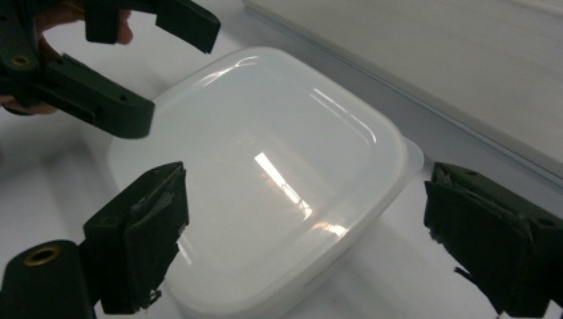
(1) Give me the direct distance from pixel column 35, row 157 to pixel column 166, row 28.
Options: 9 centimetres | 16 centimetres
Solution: 16 centimetres
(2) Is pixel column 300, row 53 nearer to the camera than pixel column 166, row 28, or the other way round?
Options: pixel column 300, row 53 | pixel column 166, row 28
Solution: pixel column 166, row 28
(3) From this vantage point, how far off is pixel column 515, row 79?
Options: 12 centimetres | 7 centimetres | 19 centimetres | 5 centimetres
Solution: 19 centimetres
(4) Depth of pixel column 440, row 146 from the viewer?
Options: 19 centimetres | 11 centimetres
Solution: 19 centimetres
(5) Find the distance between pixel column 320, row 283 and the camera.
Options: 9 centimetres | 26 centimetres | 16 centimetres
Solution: 16 centimetres
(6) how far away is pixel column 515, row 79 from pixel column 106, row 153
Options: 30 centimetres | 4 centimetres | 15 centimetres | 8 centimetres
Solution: 30 centimetres
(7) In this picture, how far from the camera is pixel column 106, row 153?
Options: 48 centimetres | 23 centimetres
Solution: 23 centimetres
